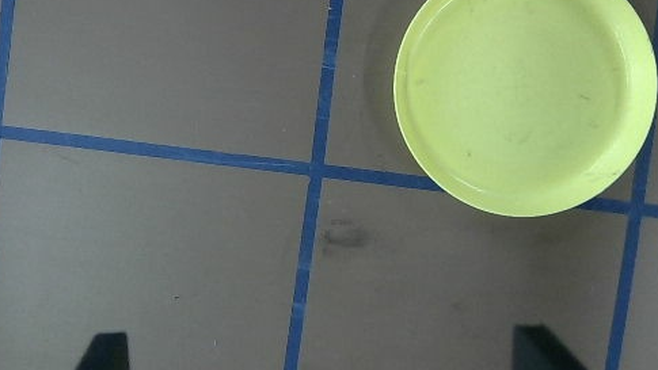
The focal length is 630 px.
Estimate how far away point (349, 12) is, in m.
0.461
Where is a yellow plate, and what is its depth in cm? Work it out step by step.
Pixel: (527, 79)
Opposite edges: (394, 85), (655, 85)
Apparent size = 655 − 394 = 261 px
Real size ≈ 18.5 cm
Distance = focal length × real size ÷ apparent size = 630 × 18.5 ÷ 261 = 44.7 cm
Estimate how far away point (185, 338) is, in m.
0.475
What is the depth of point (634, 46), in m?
0.446
